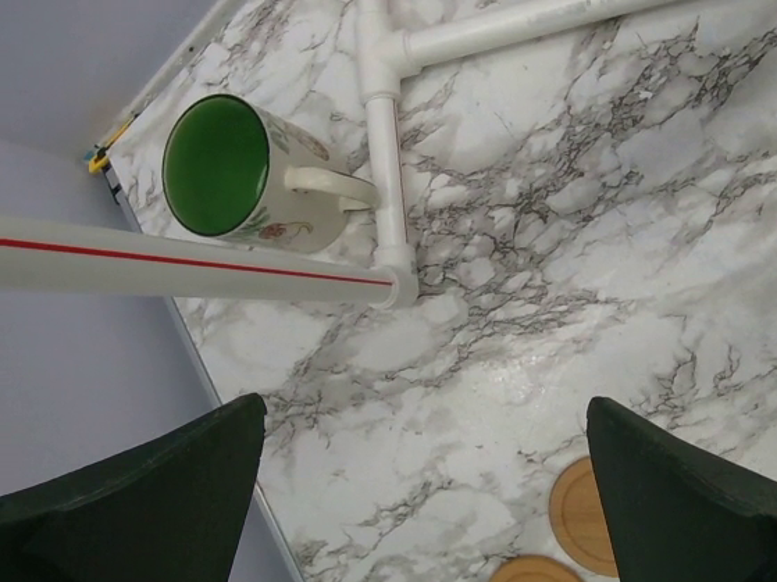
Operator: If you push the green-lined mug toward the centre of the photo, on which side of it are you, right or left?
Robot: Left
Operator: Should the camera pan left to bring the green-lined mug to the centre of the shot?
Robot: Yes
